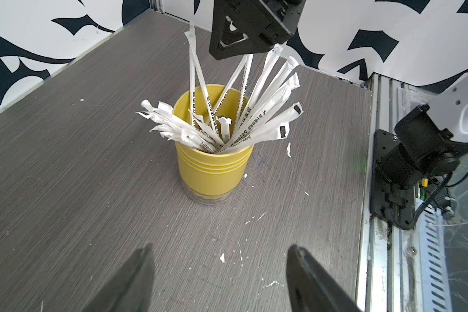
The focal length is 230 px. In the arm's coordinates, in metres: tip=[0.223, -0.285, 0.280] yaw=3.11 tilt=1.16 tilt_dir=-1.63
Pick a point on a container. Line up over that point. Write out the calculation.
Container: pixel (211, 173)
Where the gripper would land: (205, 310)
Error right in the image ≈ 0.002 m
Error up in the image ≈ 0.127 m
Image right, in the arm's axes = (cos(yaw), sin(yaw)) = (cos(3.11), sin(3.11)) = (-1.000, 0.032)
Image up, in the arm's axes = (-sin(yaw), cos(yaw)) = (-0.032, -1.000)
Move = error right * image right + error up * image up = 0.002 * (-1.000, 0.032) + 0.127 * (-0.032, -1.000) = (-0.006, -0.127) m
New position = tip + move = (0.223, -0.285) + (-0.006, -0.127) = (0.217, -0.412) m
Length of the move = sqrt((-0.006)^2 + (-0.127)^2) = 0.127 m
Lined up to begin with (within 0.02 m)? 0.127 >= 0.02, so no
